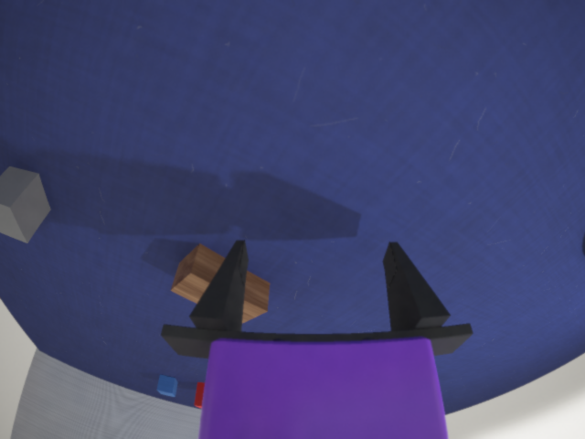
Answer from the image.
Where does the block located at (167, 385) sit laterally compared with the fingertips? 24.2cm to the left
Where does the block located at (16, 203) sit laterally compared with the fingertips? 18.1cm to the left
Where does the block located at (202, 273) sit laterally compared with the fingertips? 6.8cm to the left
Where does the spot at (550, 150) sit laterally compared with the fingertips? 13.5cm to the right
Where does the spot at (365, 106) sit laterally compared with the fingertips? 1.9cm to the right
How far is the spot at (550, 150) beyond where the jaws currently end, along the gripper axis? ~1.6cm
